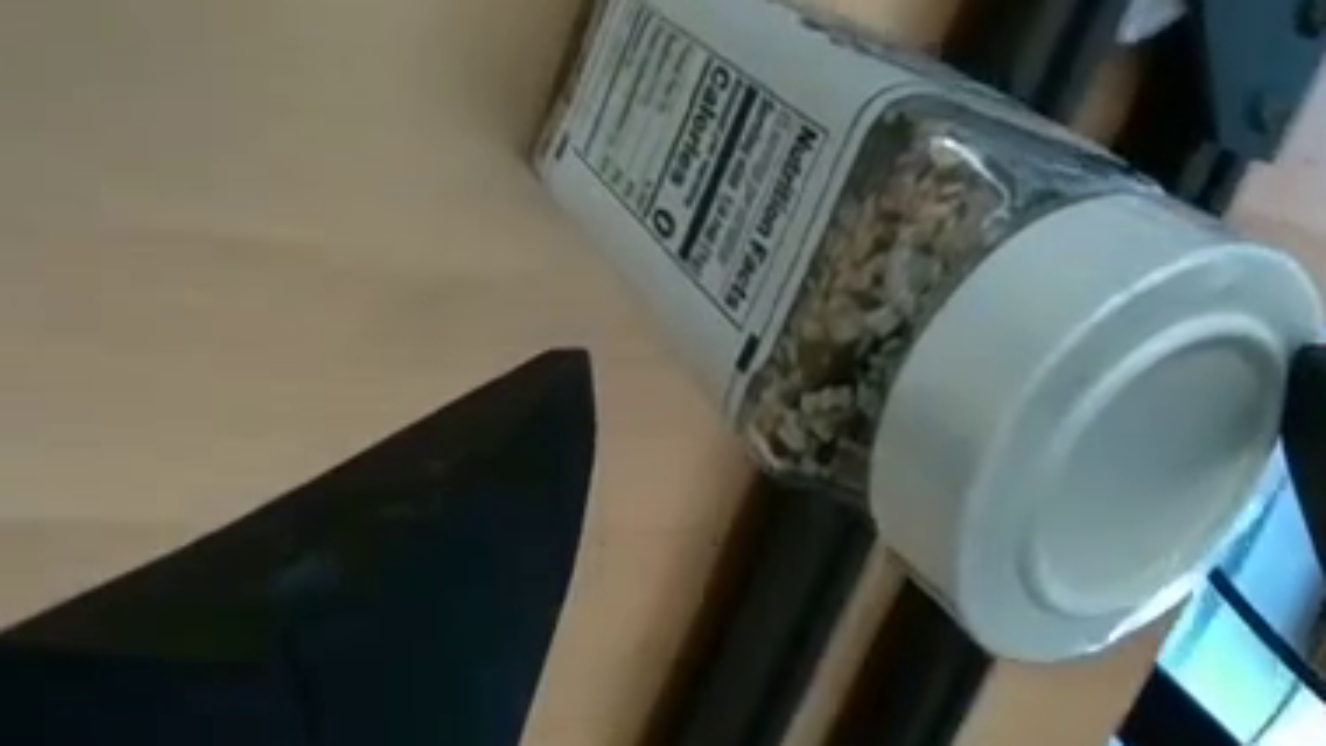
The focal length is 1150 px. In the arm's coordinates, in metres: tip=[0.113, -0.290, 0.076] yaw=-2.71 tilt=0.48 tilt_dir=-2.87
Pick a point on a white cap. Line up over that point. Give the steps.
White cap: pixel (1107, 436)
Where the gripper would land: (943, 421)
Error right in the image ≈ 0.012 m
Error up in the image ≈ 0.001 m
Image right, in the arm's axes = (cos(yaw), sin(yaw)) = (cos(-2.71), sin(-2.71)) = (-0.908, -0.418)
Image up, in the arm's axes = (-sin(yaw), cos(yaw)) = (0.418, -0.908)
Move = error right × image right + error up × image up = 0.012 × (-0.908, -0.418) + 0.001 × (0.418, -0.908) = (-0.010, -0.006) m
Target = tip + move = (0.113, -0.290) + (-0.010, -0.006) = (0.103, -0.296) m
Length of the move = √((-0.010)² + (-0.006)²) = 0.012 m
Lined up before moving (within 0.02 m)? 0.012 < 0.02, so yes
